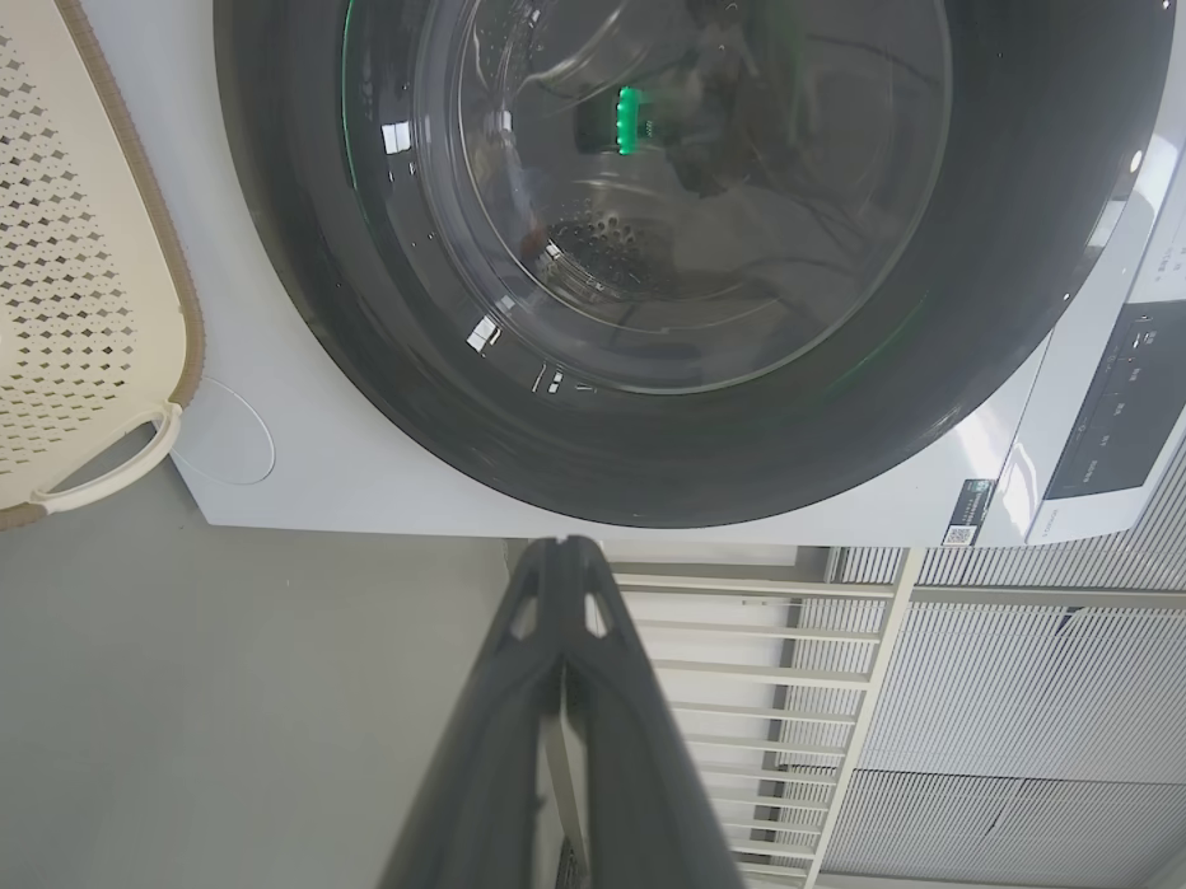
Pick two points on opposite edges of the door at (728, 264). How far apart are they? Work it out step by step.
True span ≈ 44.0 cm
Endpoints: (274, 264), (1089, 264)
Apparent span = 1089 - 274 = 815 px
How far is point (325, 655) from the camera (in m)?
0.792
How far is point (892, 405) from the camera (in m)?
0.373
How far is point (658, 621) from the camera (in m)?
1.625
